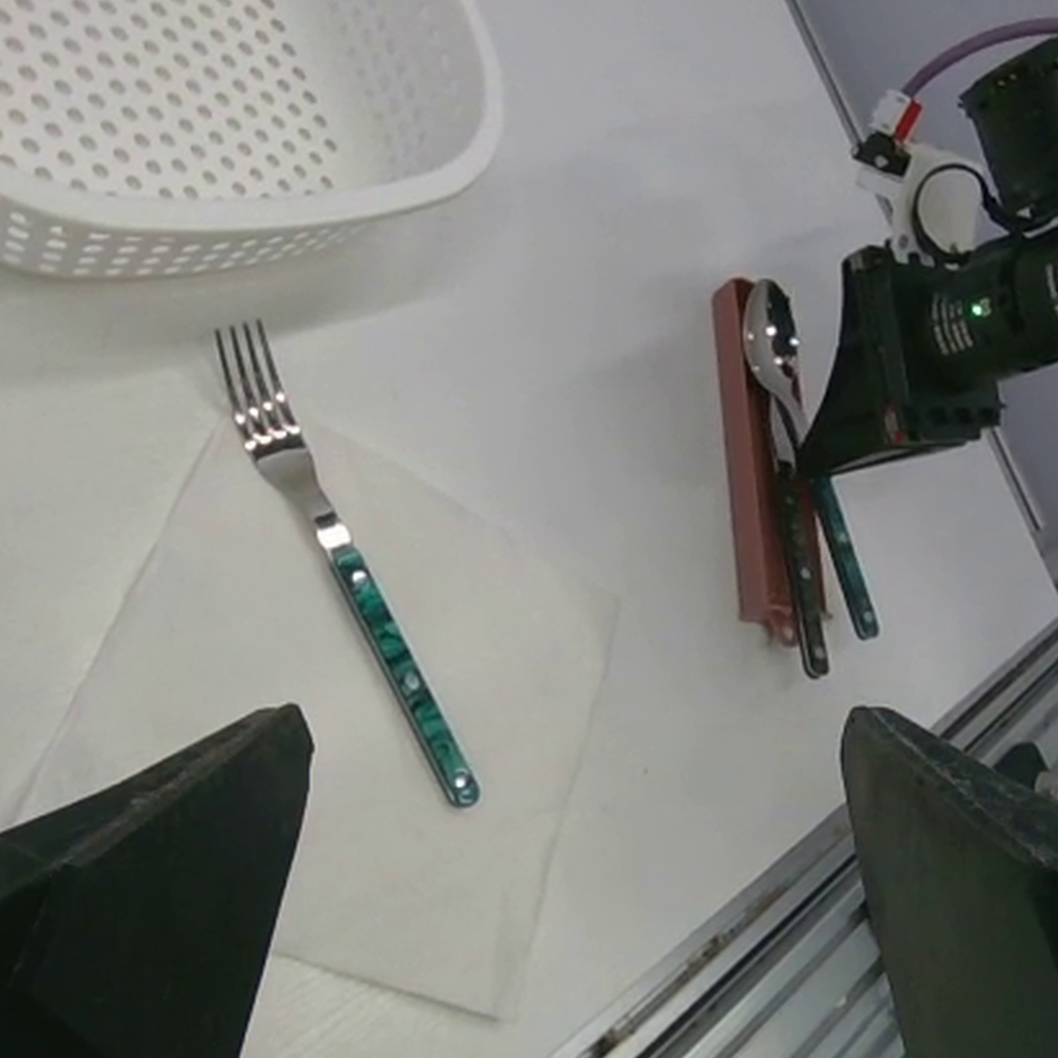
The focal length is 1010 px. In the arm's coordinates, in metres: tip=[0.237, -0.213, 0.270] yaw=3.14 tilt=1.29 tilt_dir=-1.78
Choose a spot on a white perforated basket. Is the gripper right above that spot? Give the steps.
White perforated basket: pixel (171, 225)
Going straight down, the gripper lands at: (173, 867)
Gap right in the picture ≈ -0.045 m
Gap up in the picture ≈ 0.190 m
Picture right, in the arm's axes = (cos(yaw), sin(yaw)) = (cos(3.14), sin(3.14)) = (-1.000, 0.002)
Picture up, in the arm's axes = (-sin(yaw), cos(yaw)) = (-0.002, -1.000)
Move = gap right × picture right + gap up × picture up = -0.045 × (-1.000, 0.002) + 0.190 × (-0.002, -1.000) = (0.045, -0.190) m
New position = tip + move = (0.237, -0.213) + (0.045, -0.190) = (0.282, -0.403) m
Length of the move = √(0.045² + (-0.190)²) = 0.195 m
Lined up (within 0.02 m)? 0.195 ≥ 0.02, so no
